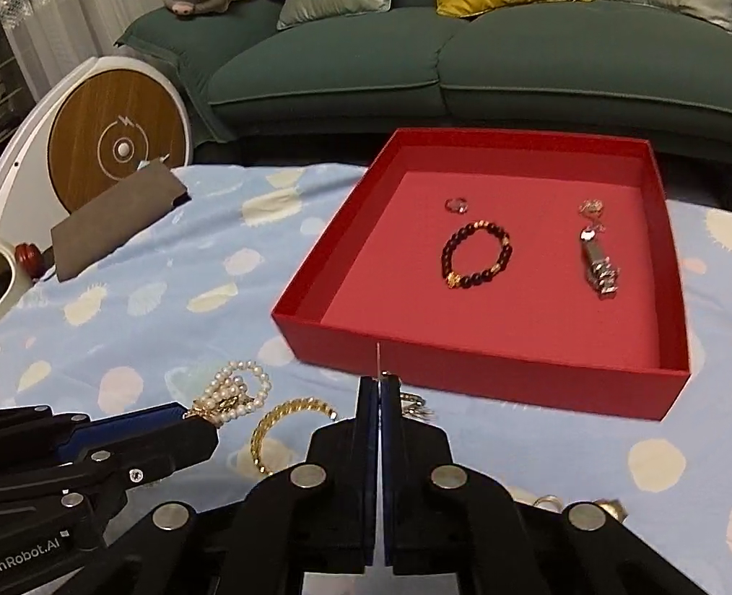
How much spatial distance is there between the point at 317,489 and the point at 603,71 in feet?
2.819

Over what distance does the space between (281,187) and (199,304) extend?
17.3cm

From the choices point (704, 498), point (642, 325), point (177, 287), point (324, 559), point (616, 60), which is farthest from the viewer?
point (616, 60)

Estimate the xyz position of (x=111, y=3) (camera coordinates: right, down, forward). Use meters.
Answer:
(-0.913, -1.015, 1.118)

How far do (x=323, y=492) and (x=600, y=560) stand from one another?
0.165 ft

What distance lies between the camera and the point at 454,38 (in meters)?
0.837

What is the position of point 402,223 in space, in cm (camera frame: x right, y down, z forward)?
(3.1, -6.4, 37.9)

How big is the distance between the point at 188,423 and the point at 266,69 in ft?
3.637

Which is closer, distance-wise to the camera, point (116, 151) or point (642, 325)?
point (642, 325)

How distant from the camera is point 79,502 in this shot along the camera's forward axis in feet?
0.280

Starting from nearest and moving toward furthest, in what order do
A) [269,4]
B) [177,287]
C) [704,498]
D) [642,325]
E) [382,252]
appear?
[704,498] → [642,325] → [382,252] → [177,287] → [269,4]

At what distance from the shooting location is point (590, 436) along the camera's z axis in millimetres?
213

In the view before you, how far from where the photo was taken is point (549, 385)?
213mm

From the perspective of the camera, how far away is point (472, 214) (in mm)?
368

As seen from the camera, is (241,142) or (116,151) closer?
(116,151)

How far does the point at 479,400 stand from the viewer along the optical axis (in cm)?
24.9

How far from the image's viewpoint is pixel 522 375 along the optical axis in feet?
0.703

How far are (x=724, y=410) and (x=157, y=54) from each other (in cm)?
146.8

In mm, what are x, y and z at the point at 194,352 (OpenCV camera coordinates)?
(-135, 44, 331)

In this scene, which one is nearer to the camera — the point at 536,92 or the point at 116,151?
the point at 536,92

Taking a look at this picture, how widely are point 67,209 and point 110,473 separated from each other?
109.5 centimetres

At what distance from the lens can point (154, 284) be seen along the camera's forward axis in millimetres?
409

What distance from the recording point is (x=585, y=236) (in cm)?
30.9
